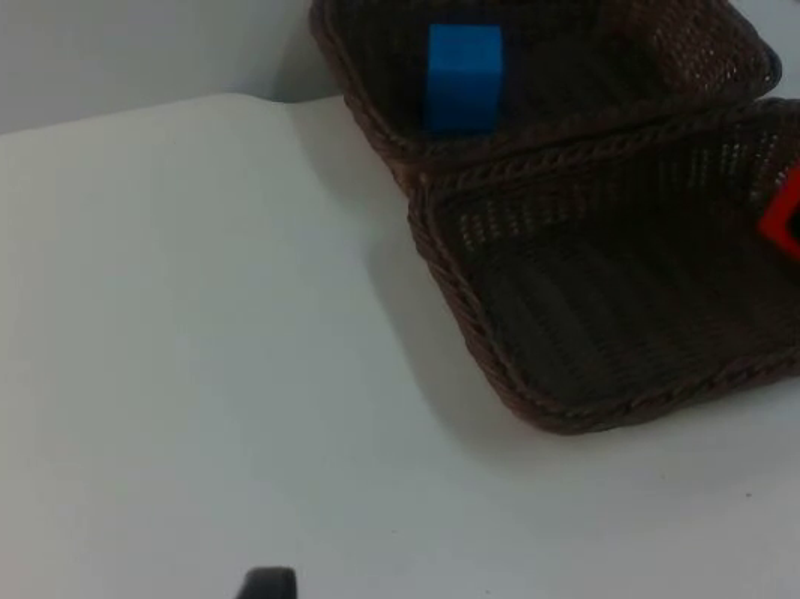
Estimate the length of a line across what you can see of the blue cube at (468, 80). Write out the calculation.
Physical size ≈ 5.1 cm
Endpoints: (425, 80), (503, 80)
Size in the image = 503 − 425 = 78 px
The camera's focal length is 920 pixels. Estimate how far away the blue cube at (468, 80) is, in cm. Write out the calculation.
Depth = focal length × physical size ÷ size in the image = 920 × 5.1 ÷ 78 = 60.2 cm
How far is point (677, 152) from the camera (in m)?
0.593
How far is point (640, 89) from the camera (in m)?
0.685
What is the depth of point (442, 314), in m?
0.584
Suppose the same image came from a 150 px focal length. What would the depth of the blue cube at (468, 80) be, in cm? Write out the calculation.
Depth = focal length × physical size ÷ size in the image = 150 × 5.1 ÷ 78 = 9.8 cm
